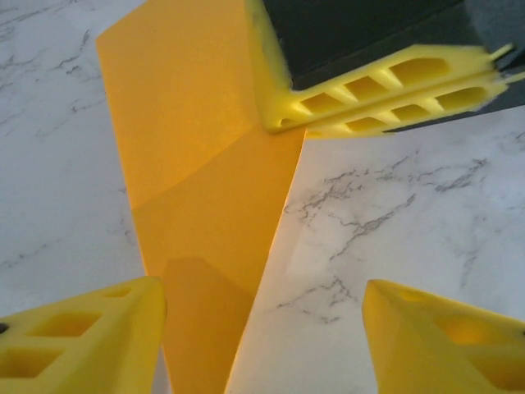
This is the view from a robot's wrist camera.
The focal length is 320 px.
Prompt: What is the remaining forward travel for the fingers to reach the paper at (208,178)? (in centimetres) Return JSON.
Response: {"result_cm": 3.3}

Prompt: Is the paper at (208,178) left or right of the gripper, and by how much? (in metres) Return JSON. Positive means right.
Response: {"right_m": -0.020}

